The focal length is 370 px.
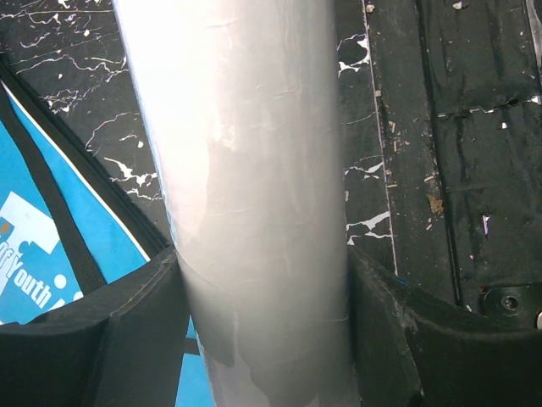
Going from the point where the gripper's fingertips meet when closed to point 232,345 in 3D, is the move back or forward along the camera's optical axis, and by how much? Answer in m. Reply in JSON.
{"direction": "back", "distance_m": 0.041}

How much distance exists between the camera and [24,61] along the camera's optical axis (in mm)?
377

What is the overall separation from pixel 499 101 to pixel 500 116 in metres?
0.010

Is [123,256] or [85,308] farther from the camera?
[123,256]

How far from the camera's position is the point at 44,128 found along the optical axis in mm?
340

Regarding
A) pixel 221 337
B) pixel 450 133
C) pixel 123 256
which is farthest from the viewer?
pixel 123 256

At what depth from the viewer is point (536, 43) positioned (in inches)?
8.97

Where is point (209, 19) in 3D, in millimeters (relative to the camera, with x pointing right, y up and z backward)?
(-13, 39, -78)

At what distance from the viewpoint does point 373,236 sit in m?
0.246

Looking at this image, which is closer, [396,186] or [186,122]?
[186,122]

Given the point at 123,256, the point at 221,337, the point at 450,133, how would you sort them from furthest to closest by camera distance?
the point at 123,256
the point at 450,133
the point at 221,337

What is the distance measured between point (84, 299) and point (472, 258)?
22.3cm

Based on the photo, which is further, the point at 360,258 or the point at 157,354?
the point at 360,258

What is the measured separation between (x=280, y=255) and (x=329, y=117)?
0.038 metres

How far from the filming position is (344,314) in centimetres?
11.6

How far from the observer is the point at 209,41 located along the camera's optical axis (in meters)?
0.080

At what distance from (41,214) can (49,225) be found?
0.051 ft

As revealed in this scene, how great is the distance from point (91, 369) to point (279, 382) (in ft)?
0.207

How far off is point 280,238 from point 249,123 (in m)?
0.030

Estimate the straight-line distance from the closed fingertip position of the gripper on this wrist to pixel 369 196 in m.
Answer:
0.124

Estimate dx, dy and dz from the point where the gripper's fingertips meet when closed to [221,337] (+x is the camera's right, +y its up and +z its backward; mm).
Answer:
(-14, -20, 41)

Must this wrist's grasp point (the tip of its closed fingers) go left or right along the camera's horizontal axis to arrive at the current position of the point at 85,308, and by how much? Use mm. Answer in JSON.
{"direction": "left", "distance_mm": 40}

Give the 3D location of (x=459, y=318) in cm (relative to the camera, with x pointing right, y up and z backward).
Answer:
(3.9, -2.4, -7.5)

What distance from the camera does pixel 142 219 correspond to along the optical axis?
0.304 metres

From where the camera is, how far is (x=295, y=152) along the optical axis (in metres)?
0.090

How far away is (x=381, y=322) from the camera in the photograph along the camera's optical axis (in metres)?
0.095

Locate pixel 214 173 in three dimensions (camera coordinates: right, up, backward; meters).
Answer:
(-0.014, 0.007, -0.089)
